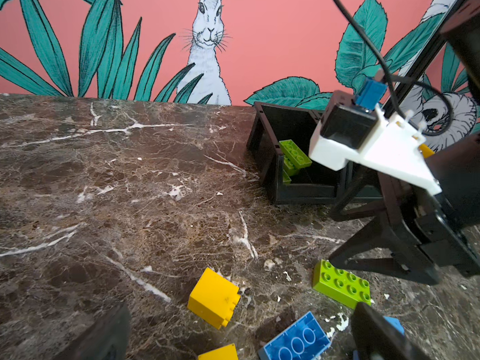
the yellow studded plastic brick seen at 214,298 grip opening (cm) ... 4.3
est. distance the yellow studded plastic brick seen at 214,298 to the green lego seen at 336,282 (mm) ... 149
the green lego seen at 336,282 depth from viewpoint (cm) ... 27.0
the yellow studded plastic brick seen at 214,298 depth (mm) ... 216
